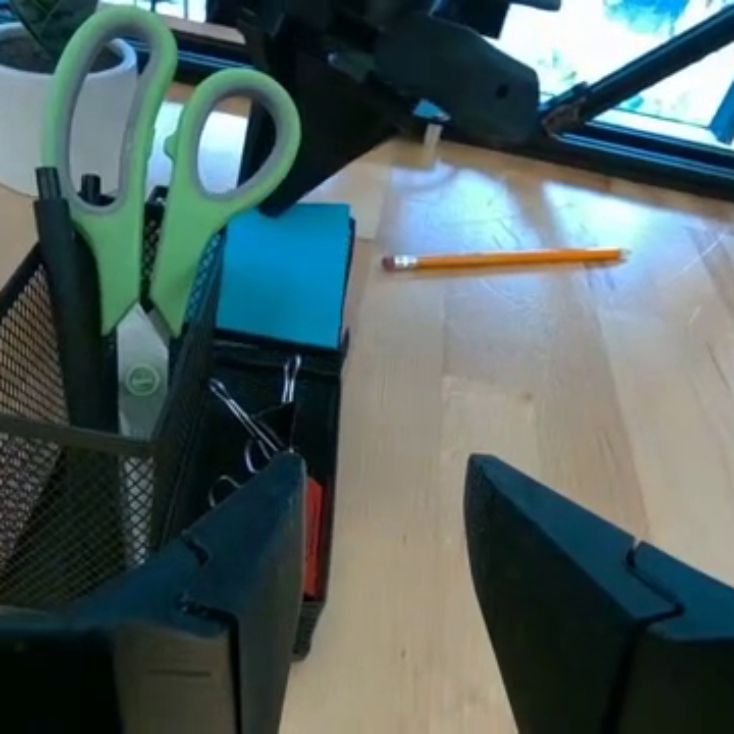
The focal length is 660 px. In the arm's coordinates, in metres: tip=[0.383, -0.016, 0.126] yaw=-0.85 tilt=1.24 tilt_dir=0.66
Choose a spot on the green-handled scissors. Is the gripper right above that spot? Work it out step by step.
Green-handled scissors: at (174, 261)
Where the gripper would land: below the picture
Offset right in the picture ≈ -0.049 m
Offset up in the picture ≈ 0.103 m
Picture right, in the arm's axes = (cos(yaw), sin(yaw)) = (cos(-0.85), sin(-0.85)) = (0.660, -0.751)
Picture up, in the arm's axes = (-sin(yaw), cos(yaw)) = (0.751, 0.660)
Move = offset right × picture right + offset up × picture up = -0.049 × (0.660, -0.751) + 0.103 × (0.751, 0.660) = (0.045, 0.105) m
Target = tip + move = (0.383, -0.016) + (0.045, 0.105) = (0.428, 0.089) m
Length of the move = √(0.045² + 0.105²) = 0.114 m
Lined up (within 0.02 m)? 0.114 ≥ 0.02, so no
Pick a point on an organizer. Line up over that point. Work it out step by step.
Organizer: at (51, 478)
Where the gripper would land: below the picture
Offset right in the picture ≈ -0.069 m
Offset up in the picture ≈ 0.042 m
Picture right, in the arm's axes = (cos(yaw), sin(yaw)) = (cos(-0.85), sin(-0.85)) = (0.660, -0.751)
Picture up, in the arm's axes = (-sin(yaw), cos(yaw)) = (0.751, 0.660)
Move = offset right × picture right + offset up × picture up = -0.069 × (0.660, -0.751) + 0.042 × (0.751, 0.660) = (-0.014, 0.080) m
Target = tip + move = (0.383, -0.016) + (-0.014, 0.080) = (0.369, 0.064) m
Length of the move = √((-0.014)² + 0.080²) = 0.081 m
Lined up already (within 0.02 m)? 0.081 ≥ 0.02, so no
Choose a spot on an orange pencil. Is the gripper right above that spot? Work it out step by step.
Orange pencil: at (586, 253)
Where the gripper would land: below the picture
Offset right in the picture ≈ 0.199 m
Offset up in the picture ≈ 0.335 m
Picture right, in the arm's axes = (cos(yaw), sin(yaw)) = (cos(-0.85), sin(-0.85)) = (0.660, -0.751)
Picture up, in the arm's axes = (-sin(yaw), cos(yaw)) = (0.751, 0.660)
Move = offset right × picture right + offset up × picture up = 0.199 × (0.660, -0.751) + 0.335 × (0.751, 0.660) = (0.383, 0.072) m
Target = tip + move = (0.383, -0.016) + (0.383, 0.072) = (0.766, 0.056) m
Length of the move = √(0.383² + 0.072²) = 0.390 m
Lined up (within 0.02 m)? 0.390 ≥ 0.02, so no
